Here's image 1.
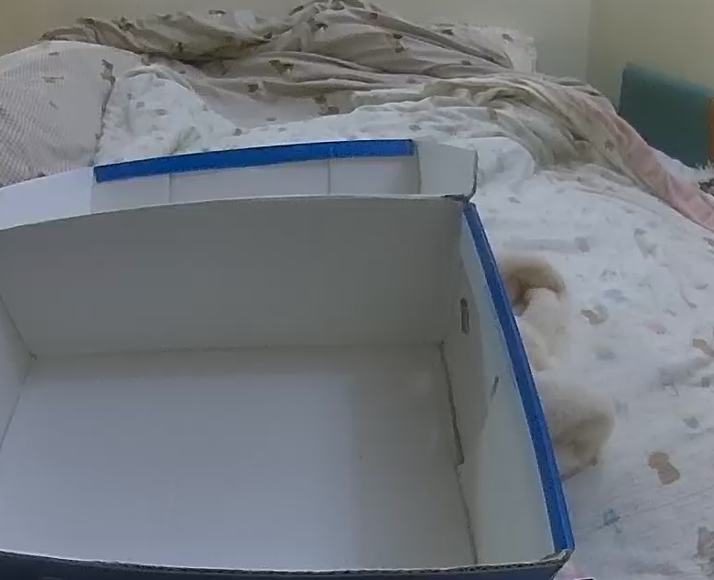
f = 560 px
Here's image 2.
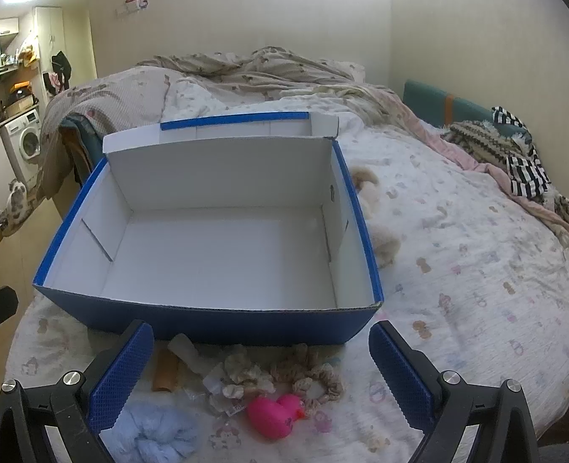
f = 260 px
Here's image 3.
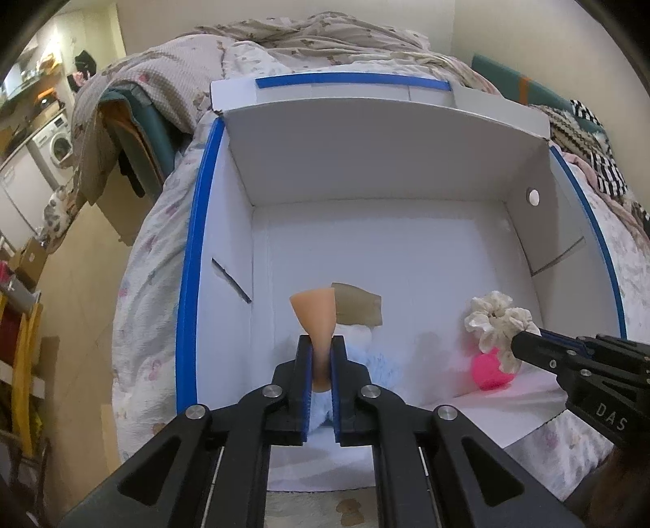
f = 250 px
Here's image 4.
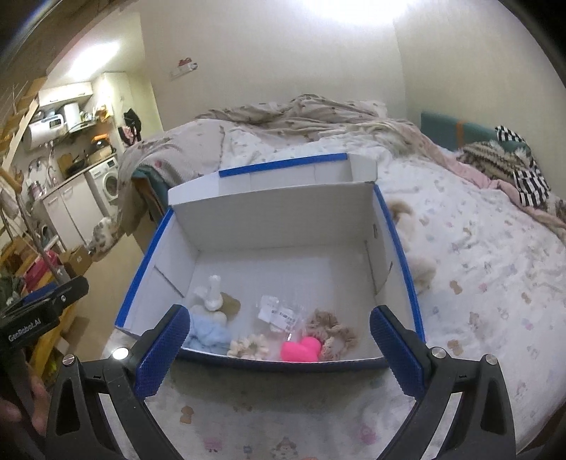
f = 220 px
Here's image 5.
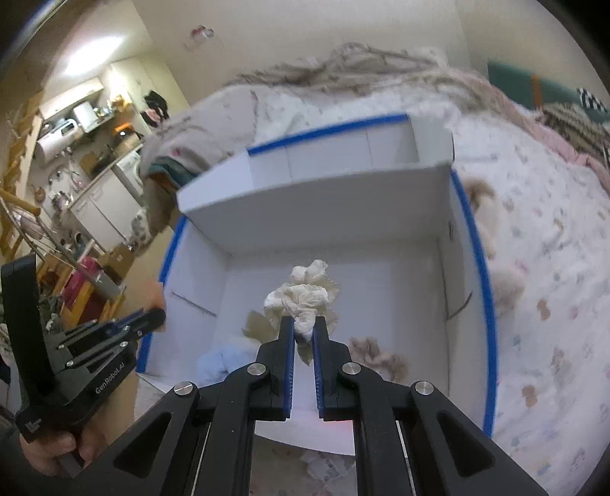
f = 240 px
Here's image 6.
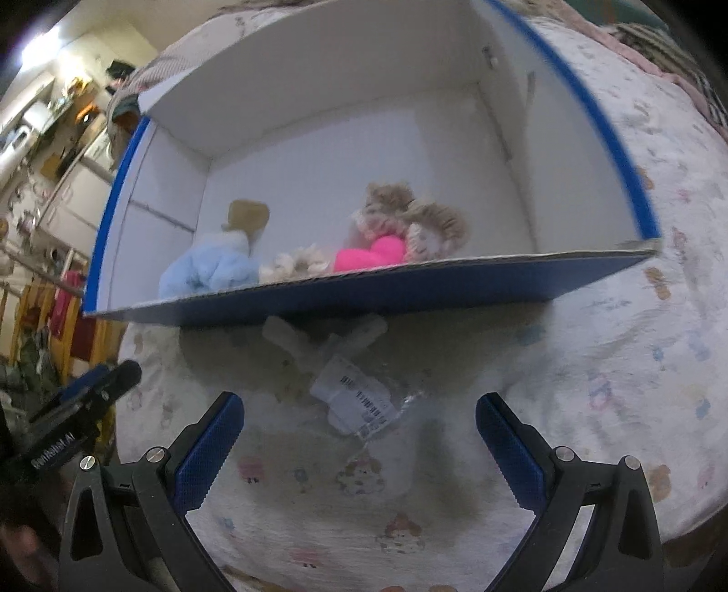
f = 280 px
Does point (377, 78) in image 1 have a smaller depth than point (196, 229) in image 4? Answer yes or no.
No
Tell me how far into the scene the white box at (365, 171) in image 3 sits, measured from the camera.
About 22.0 centimeters
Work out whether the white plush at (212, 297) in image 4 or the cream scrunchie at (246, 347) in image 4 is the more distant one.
The white plush
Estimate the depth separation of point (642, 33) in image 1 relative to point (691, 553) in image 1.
About 117.3 centimeters
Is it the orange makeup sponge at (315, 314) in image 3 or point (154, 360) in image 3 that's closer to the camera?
The orange makeup sponge at (315, 314) in image 3
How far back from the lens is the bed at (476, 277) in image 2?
About 32.9 centimeters
